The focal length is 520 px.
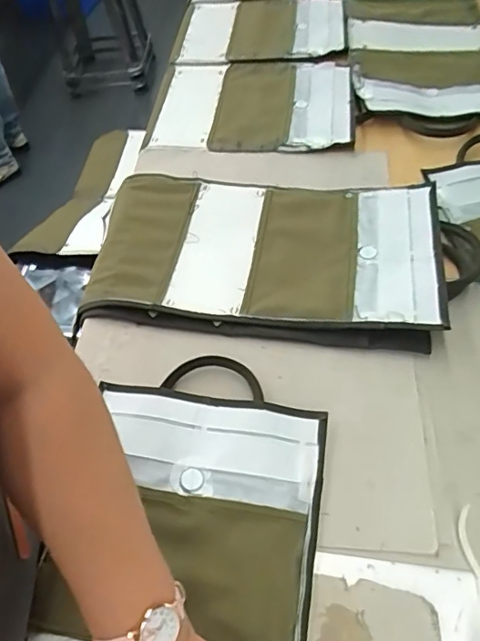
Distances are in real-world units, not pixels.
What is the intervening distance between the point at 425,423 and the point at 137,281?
1.152 feet

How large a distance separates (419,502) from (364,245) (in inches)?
11.77

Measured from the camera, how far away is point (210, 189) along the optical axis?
70.8cm

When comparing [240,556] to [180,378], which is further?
[180,378]

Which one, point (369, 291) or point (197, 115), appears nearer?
point (369, 291)

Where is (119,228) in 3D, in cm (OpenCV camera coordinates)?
(-15.8, -12.2, 68.5)

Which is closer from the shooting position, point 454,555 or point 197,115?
point 454,555

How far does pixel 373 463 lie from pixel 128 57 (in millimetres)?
2345

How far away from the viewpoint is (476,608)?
15.86 inches

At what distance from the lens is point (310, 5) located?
1101mm

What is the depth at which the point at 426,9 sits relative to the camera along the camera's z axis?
1003mm

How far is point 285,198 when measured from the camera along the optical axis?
691mm

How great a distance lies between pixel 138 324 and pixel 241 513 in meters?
0.243

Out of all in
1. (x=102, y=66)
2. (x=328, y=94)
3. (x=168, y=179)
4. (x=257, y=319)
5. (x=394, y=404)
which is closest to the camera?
(x=394, y=404)

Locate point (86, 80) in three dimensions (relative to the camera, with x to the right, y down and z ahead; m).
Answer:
(-0.711, -1.116, 2.417)

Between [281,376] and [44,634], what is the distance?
302mm

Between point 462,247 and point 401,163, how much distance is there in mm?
222

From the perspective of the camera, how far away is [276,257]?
0.632 meters

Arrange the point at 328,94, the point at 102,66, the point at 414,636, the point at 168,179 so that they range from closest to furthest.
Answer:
the point at 414,636 < the point at 168,179 < the point at 328,94 < the point at 102,66

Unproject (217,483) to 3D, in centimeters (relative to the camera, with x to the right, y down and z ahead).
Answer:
(-2.1, 14.8, 47.0)

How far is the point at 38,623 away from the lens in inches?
16.24

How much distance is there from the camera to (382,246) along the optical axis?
24.22 inches

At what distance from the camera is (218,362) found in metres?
0.544
